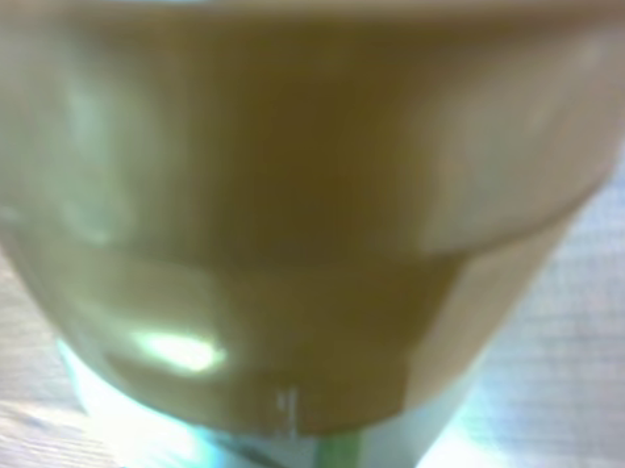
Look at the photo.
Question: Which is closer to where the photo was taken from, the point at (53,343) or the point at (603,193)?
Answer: point at (603,193)

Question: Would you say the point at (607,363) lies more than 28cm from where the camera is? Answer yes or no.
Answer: no

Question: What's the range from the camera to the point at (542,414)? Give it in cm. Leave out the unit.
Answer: 17.5

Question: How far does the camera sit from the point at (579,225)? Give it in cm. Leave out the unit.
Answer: 15.3

